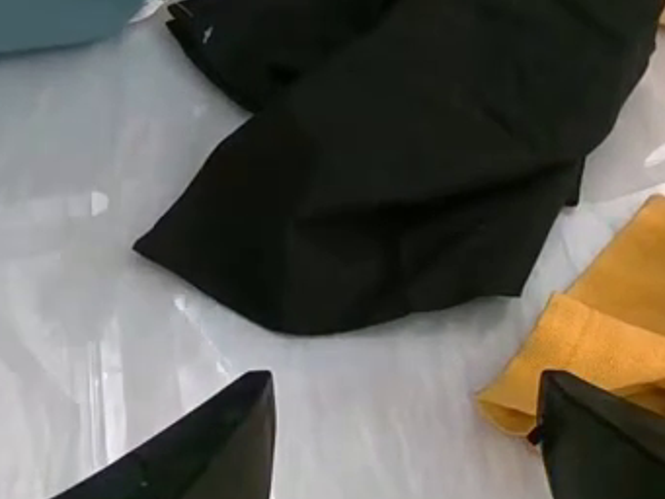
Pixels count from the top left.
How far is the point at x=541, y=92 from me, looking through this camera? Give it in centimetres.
~25.5 centimeters.
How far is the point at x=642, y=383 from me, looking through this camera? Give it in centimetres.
~18.0 centimeters.
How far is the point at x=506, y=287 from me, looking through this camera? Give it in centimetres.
~23.2 centimeters.
